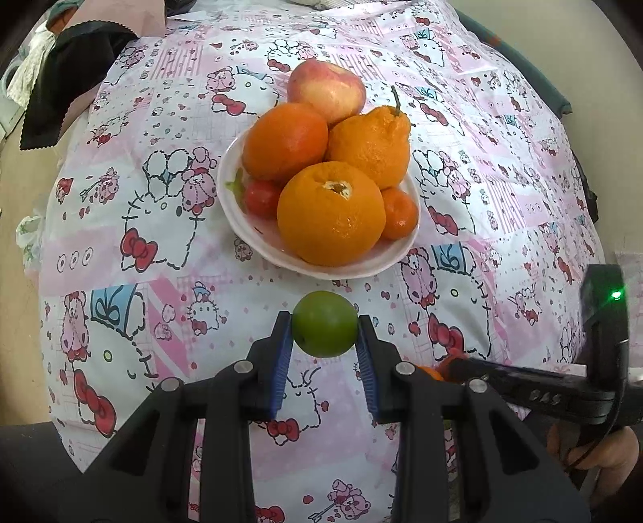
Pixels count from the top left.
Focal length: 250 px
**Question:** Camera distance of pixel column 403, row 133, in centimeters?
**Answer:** It's 18.8 centimeters away.

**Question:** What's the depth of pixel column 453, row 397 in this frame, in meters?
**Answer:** The camera is 0.063 meters from pixel column 453, row 397.

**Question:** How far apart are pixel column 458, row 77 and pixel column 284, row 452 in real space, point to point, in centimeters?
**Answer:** I get 83.6 centimeters.

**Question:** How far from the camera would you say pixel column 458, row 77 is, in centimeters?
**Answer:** 47.6 centimeters.

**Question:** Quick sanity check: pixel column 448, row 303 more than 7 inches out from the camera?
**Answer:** Yes.

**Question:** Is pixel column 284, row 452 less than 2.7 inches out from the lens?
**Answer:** No.

